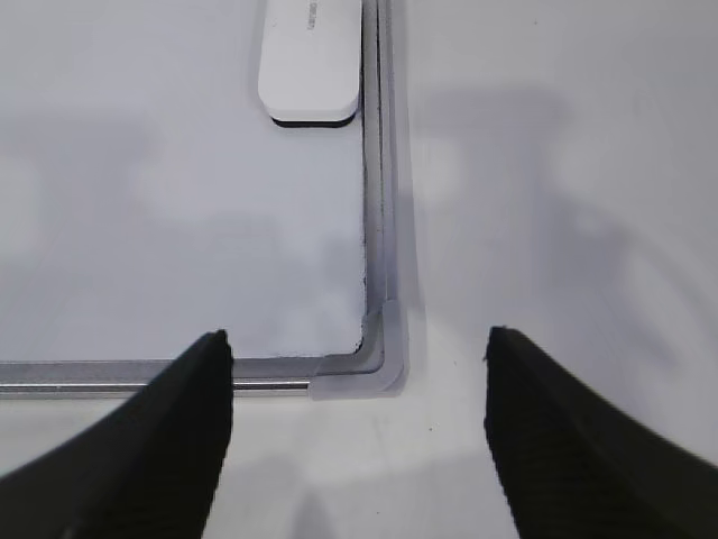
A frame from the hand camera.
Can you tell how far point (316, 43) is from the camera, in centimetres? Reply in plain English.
Roughly 34.2 centimeters from the viewpoint.
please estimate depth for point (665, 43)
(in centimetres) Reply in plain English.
About 38.0 centimeters.
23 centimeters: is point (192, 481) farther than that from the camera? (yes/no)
no
